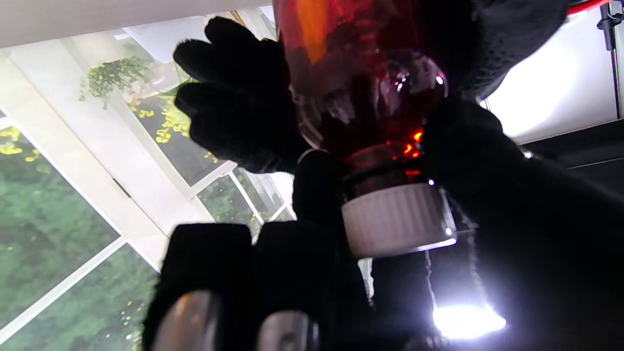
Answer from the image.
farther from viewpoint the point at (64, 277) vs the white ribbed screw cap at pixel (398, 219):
The point at (64, 277)
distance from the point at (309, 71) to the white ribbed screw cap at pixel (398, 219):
6.2 cm
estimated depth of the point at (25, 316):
32.4 cm
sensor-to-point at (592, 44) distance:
179.9 cm
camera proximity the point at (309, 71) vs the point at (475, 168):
The point at (475, 168)
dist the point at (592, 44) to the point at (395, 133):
268.2 cm
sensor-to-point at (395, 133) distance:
9.3 cm
